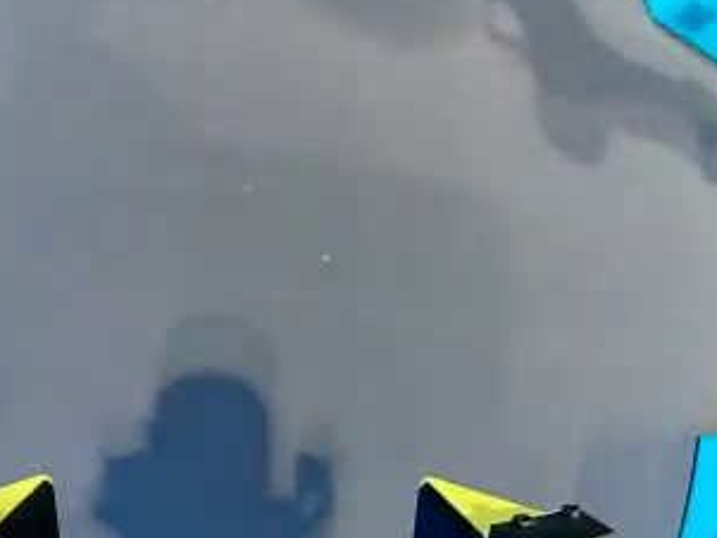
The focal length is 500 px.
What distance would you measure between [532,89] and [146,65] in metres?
0.278

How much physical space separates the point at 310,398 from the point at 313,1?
10.64 inches

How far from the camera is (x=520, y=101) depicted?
0.349 meters

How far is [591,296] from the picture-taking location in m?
0.332

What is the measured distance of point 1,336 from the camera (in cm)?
23.4

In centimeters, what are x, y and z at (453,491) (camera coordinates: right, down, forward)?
(2.2, 4.5, 9.7)

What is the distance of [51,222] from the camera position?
0.254 m

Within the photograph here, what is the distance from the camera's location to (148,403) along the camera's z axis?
25.0 centimetres

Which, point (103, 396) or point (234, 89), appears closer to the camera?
point (103, 396)

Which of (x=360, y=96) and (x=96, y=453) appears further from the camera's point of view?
(x=360, y=96)

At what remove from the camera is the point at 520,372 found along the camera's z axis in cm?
30.7

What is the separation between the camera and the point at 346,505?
26.6cm

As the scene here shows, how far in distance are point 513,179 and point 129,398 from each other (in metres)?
0.280

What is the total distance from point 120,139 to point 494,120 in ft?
0.822

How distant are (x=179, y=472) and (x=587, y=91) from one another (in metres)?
0.410

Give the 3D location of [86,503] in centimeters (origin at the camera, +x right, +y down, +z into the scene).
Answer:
(-14.7, 13.3, 22.9)

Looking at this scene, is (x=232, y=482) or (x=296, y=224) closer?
(x=232, y=482)

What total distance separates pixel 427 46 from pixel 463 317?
0.192m

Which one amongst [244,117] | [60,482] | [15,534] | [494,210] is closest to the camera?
[15,534]

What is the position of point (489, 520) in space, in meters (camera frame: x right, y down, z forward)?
(0.026, 0.045, 0.082)

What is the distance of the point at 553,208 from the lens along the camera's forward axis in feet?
1.105

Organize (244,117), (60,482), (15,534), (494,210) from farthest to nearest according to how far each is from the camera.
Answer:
(494,210)
(244,117)
(60,482)
(15,534)

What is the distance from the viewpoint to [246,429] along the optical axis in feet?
0.854
